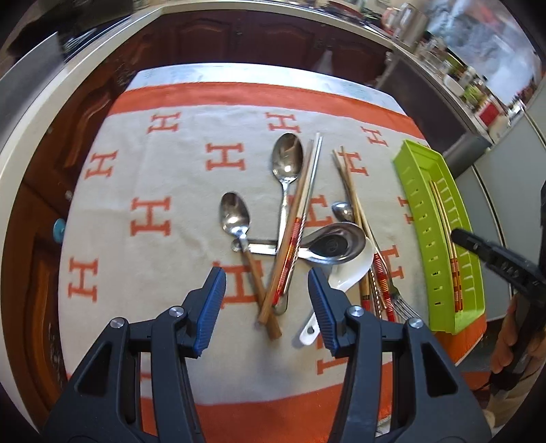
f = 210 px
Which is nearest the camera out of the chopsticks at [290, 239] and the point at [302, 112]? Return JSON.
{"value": "chopsticks at [290, 239]"}
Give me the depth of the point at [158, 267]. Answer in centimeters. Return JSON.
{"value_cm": 17.6}
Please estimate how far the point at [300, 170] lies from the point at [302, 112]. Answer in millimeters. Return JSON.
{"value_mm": 133}
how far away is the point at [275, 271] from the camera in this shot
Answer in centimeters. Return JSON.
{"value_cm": 18.3}
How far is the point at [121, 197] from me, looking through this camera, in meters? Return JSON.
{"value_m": 0.197}
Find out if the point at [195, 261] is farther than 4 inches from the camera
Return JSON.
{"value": true}
